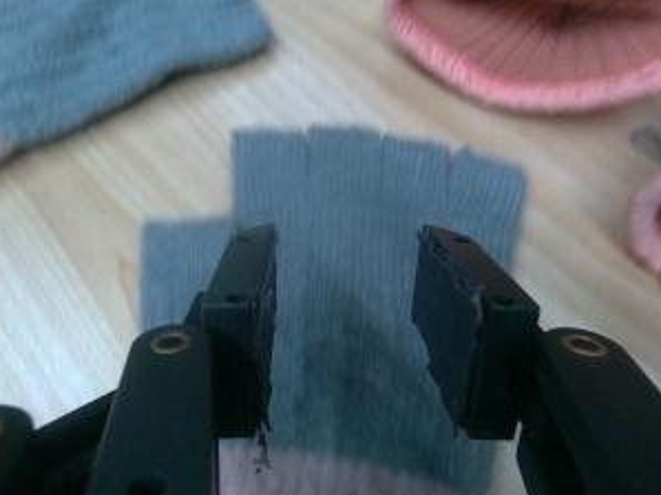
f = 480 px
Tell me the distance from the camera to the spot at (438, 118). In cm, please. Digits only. 17.4
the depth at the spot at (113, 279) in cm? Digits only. 14.5
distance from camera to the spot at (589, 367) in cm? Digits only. 6.4
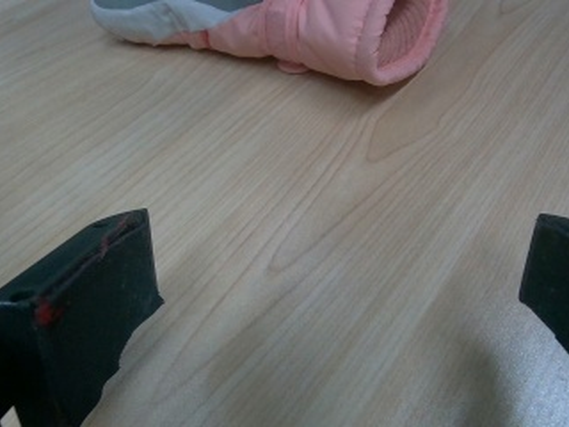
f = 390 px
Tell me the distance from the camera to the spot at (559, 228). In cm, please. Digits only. 7.6
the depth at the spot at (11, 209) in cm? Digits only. 16.3
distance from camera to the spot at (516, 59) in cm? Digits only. 17.5
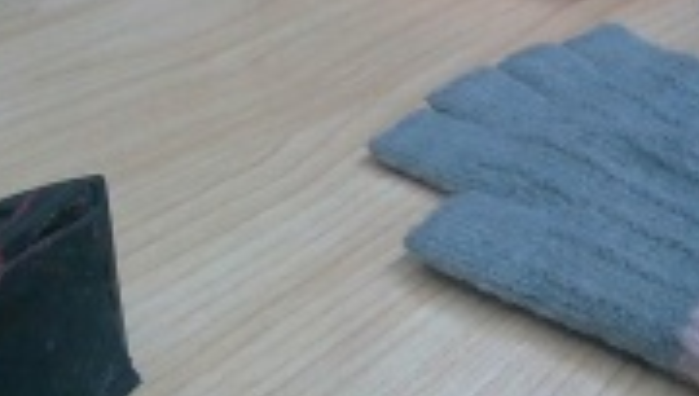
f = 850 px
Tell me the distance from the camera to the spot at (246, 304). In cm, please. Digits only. 19.1
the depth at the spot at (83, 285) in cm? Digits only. 8.9
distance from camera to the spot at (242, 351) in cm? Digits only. 18.1
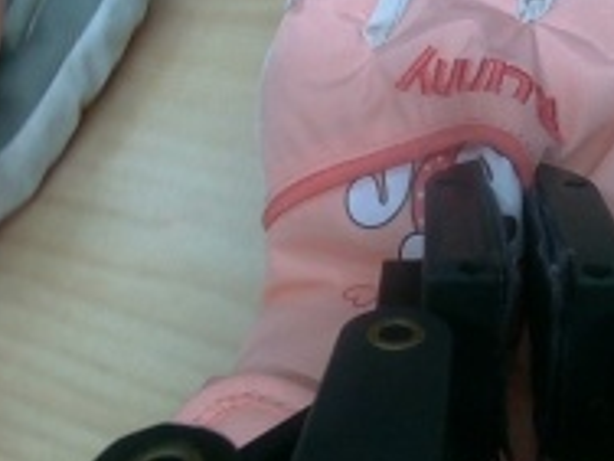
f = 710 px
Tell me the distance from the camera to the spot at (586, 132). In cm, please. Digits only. 10.7
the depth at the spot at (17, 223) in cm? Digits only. 22.5
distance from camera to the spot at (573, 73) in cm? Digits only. 10.6
